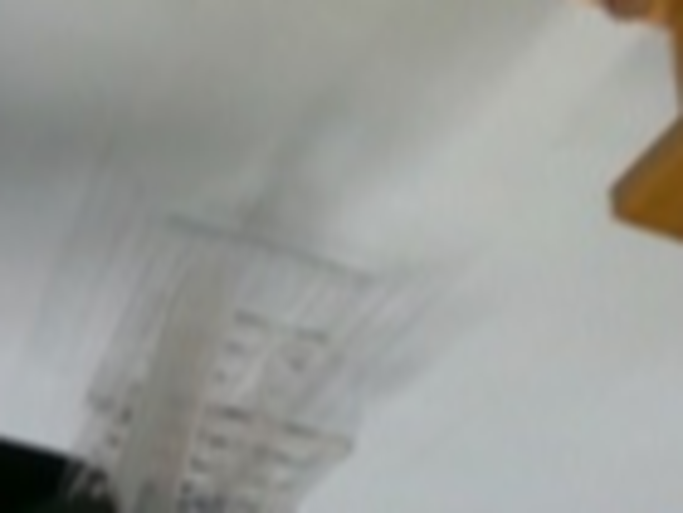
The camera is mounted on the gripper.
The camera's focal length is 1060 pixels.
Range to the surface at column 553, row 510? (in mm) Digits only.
565

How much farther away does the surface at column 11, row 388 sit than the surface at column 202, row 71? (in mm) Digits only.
186

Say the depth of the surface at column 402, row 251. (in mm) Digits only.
390

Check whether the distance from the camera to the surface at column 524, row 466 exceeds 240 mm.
yes

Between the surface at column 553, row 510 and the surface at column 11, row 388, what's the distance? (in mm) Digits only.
284

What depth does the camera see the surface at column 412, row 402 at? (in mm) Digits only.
483

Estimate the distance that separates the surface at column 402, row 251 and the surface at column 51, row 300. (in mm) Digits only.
152

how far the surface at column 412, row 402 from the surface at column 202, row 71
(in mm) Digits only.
216

